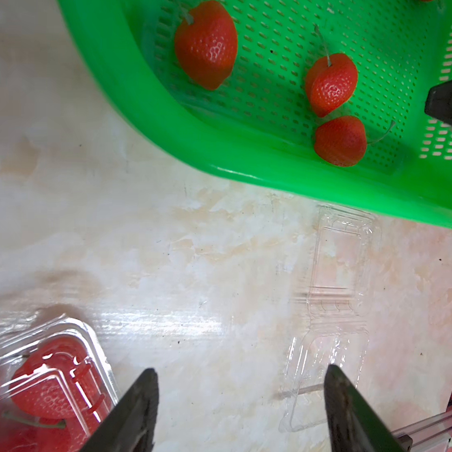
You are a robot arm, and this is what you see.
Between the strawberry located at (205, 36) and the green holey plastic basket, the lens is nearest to the strawberry.
